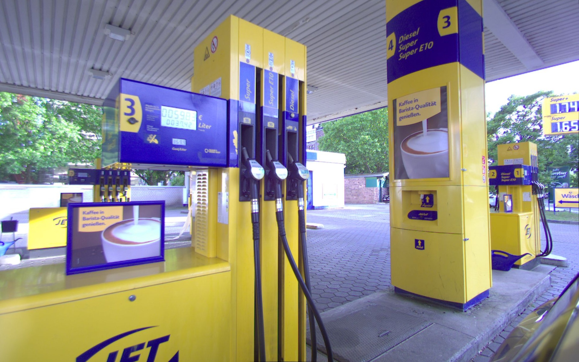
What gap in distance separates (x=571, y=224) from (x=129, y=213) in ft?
63.0

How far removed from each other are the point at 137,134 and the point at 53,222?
6.93m

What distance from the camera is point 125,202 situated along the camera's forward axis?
7.85 m

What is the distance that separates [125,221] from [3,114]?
3233 cm

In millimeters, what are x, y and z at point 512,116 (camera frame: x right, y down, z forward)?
(18147, -4678, 23967)

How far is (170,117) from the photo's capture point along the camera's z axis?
1.25m

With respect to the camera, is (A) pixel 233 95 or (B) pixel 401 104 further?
(B) pixel 401 104

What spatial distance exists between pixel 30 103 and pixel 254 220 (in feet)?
91.2

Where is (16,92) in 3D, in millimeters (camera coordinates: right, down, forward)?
(-8886, -2698, 9881)

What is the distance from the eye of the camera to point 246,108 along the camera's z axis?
1717mm

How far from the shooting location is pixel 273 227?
1047cm

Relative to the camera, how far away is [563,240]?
949cm

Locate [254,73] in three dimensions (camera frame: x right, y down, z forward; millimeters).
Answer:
(-182, -578, 1734)

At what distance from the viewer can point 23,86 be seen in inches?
390

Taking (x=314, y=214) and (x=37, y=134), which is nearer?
(x=314, y=214)

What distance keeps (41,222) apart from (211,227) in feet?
12.7

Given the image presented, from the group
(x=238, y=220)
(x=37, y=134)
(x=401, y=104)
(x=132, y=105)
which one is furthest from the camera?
(x=37, y=134)

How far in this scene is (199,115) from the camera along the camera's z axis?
1400 mm

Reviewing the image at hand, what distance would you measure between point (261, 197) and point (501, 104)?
2038cm

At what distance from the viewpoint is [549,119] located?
654 inches

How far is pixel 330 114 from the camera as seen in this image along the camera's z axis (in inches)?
533

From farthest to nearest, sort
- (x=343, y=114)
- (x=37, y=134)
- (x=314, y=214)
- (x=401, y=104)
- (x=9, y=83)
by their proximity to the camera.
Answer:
(x=37, y=134), (x=314, y=214), (x=343, y=114), (x=9, y=83), (x=401, y=104)

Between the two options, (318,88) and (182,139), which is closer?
(182,139)
